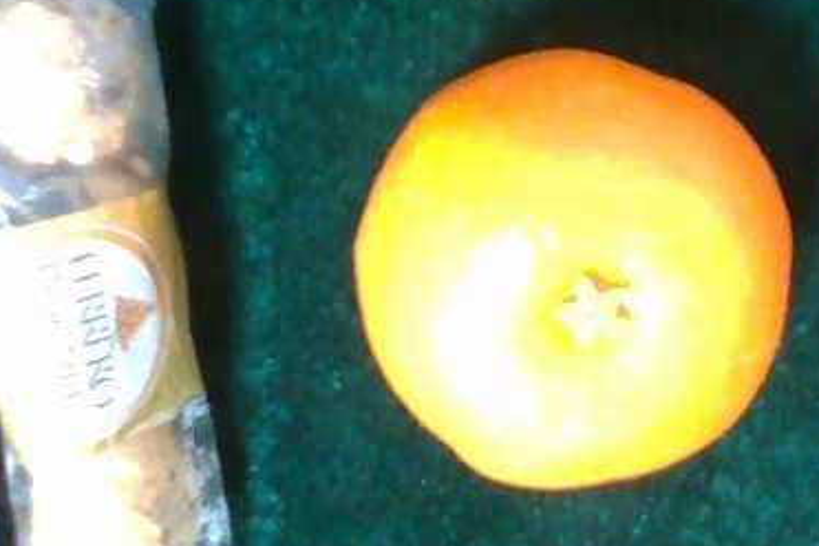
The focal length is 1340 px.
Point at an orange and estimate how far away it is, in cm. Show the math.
Pixel: (572, 242)
Endpoints: (366, 201), (776, 348)
Apparent span = √((776 - 366)² + (348 - 201)²) = 436 px
Real span ≈ 7.1 cm
Distance = focal length × real span / apparent span = 1340 × 7.1 / 436 = 21.8 cm
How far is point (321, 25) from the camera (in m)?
0.246
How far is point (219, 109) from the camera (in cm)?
24.8
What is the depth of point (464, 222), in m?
0.206
